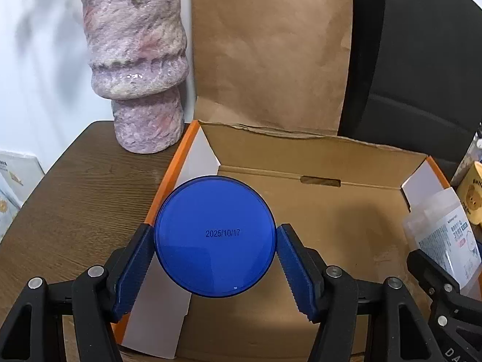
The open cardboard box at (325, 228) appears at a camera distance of 0.215 metres.
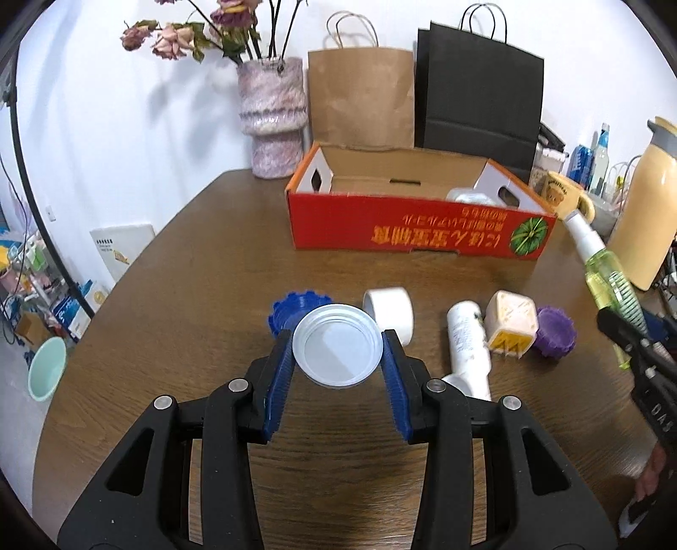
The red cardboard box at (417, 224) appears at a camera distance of 0.258 metres.
